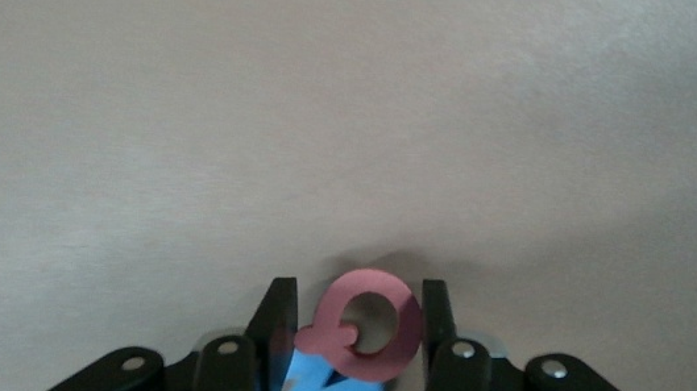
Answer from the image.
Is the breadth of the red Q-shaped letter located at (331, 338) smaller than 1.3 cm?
No
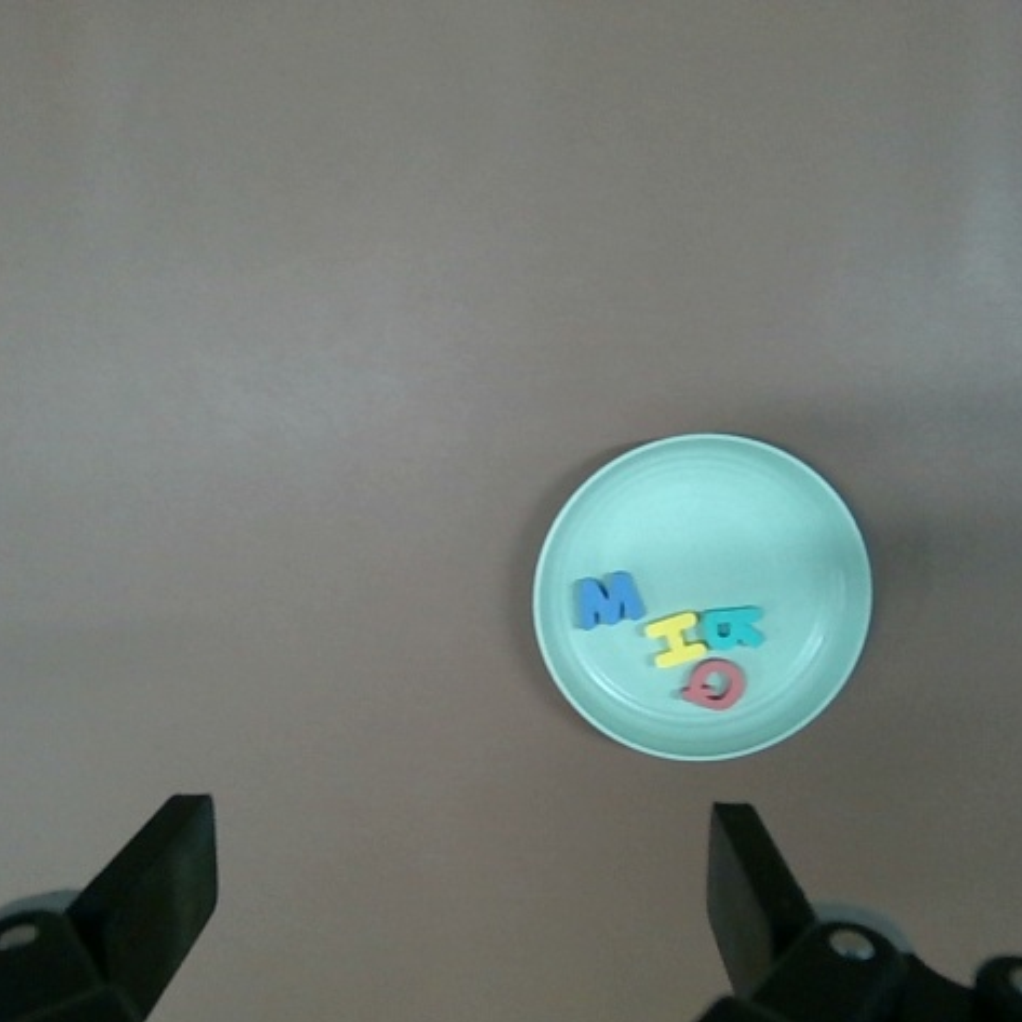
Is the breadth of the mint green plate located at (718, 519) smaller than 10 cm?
No
